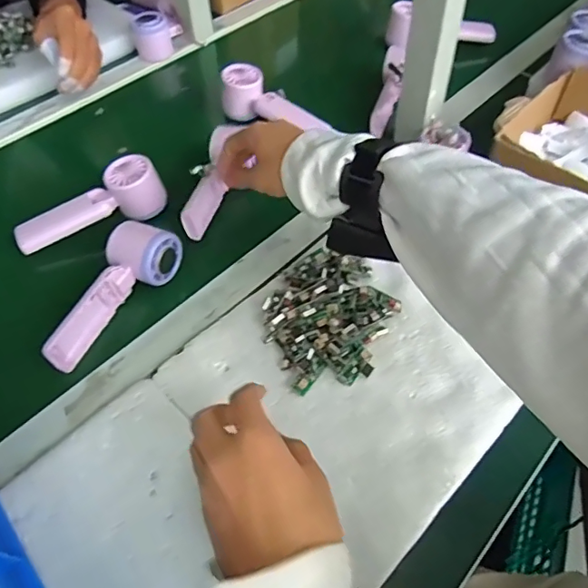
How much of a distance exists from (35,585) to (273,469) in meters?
0.201

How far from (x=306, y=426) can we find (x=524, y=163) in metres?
0.349

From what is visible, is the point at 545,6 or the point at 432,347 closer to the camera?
the point at 432,347

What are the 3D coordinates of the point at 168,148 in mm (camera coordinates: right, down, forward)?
(-206, -239, 831)

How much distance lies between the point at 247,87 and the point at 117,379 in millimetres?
412

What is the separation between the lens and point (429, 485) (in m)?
0.384

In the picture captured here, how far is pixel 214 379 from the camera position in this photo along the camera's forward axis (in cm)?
44.7

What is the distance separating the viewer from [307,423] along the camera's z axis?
41.8cm

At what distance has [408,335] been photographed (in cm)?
47.1

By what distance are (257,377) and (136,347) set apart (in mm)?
123

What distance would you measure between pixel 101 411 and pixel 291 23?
893 mm

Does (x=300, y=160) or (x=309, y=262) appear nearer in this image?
(x=300, y=160)

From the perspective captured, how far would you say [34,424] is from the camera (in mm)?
428

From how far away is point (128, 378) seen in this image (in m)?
0.459

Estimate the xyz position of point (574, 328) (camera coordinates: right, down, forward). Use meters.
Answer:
(0.155, 0.019, 0.279)

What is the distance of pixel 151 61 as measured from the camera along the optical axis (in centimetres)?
79.9

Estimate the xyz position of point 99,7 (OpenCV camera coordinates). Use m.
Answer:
(-0.325, -0.478, 0.845)

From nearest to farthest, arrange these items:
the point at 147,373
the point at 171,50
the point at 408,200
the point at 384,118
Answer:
1. the point at 408,200
2. the point at 147,373
3. the point at 384,118
4. the point at 171,50

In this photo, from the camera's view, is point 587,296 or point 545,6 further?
point 545,6

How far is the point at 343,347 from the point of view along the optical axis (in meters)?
0.455

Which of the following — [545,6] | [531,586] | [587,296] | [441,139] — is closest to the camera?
[587,296]

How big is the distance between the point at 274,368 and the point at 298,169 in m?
0.174

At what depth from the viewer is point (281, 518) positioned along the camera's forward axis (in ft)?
0.885
